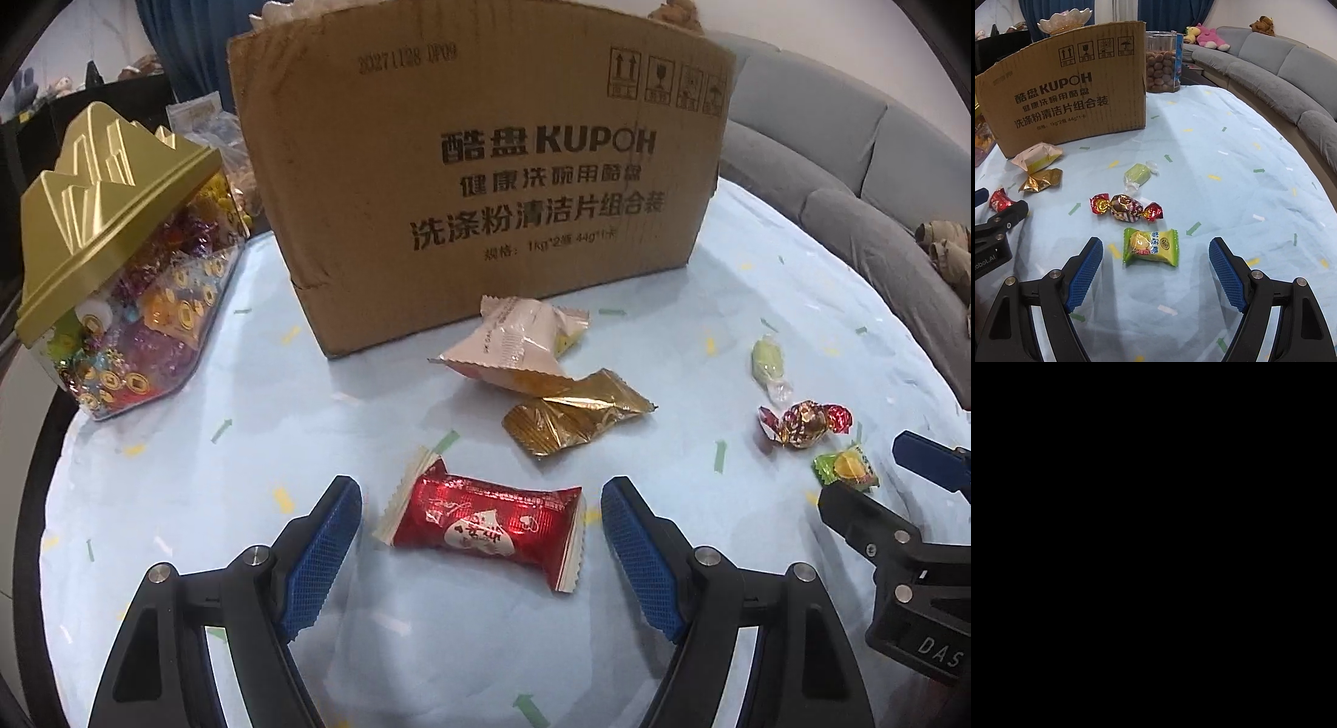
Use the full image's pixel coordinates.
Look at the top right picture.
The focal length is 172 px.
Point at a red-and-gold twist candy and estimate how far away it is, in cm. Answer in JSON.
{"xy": [1127, 211], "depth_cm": 13.3}
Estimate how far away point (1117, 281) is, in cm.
11.2
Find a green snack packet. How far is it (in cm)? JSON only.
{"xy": [1150, 247], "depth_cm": 11.6}
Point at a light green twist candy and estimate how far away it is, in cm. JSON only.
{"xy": [1139, 173], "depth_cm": 16.8}
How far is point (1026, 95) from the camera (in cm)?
13.7
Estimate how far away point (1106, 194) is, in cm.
15.3
